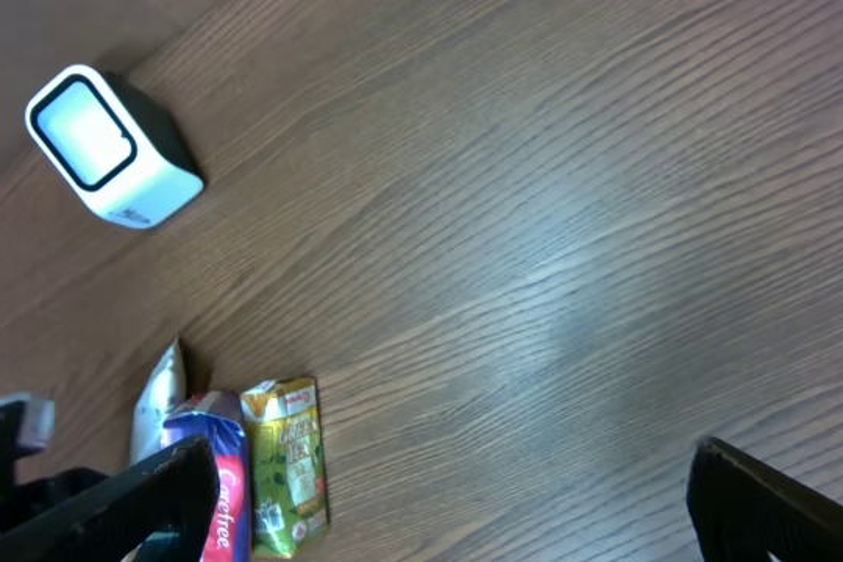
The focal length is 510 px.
> Tell me how far the end effector's fingertips are from the pale green packet. Round it.
About 34 cm.
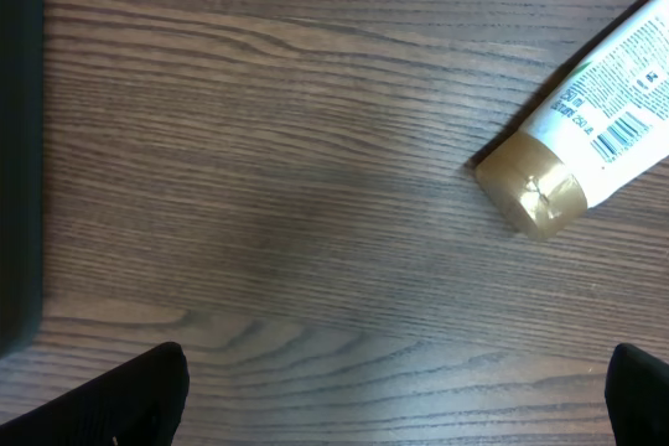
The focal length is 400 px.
> Tell me how far the end effector's fingertips are from the cap at (528, 181). Round it.
About 11 cm.
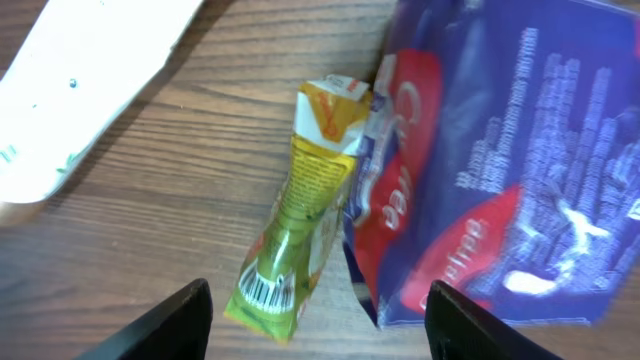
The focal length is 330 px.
> Tell me how far the end effector's fingertips are from the small barcode at (267, 294). Round it.
About 7 cm.
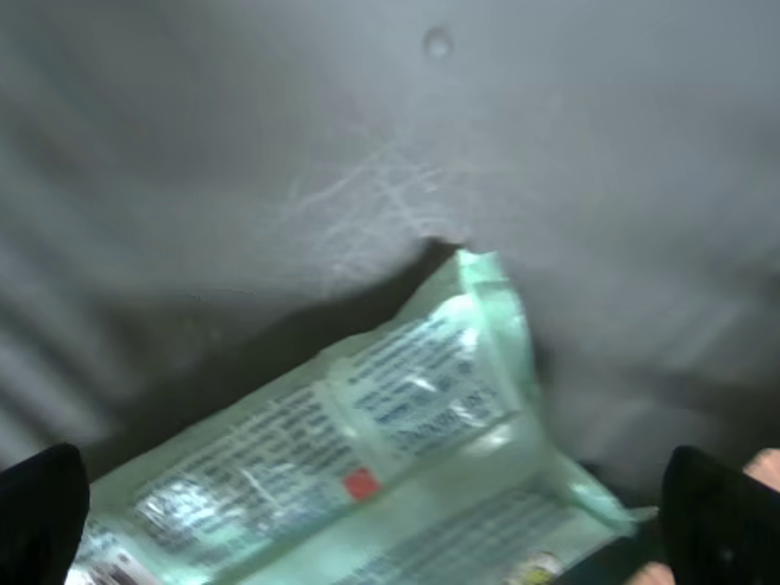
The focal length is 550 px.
> Tell me how far the end effector's fingertips are from the pale green packet. Round it.
About 3 cm.
